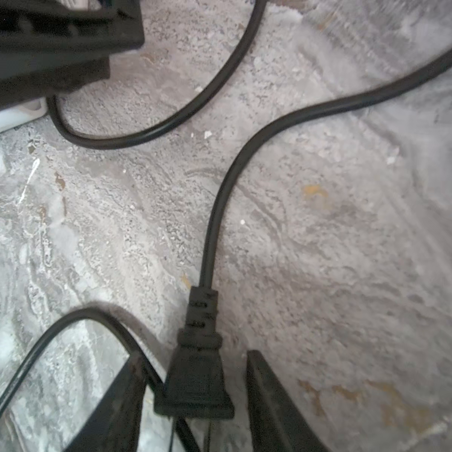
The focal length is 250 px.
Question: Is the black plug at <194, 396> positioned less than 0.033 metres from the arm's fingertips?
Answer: Yes

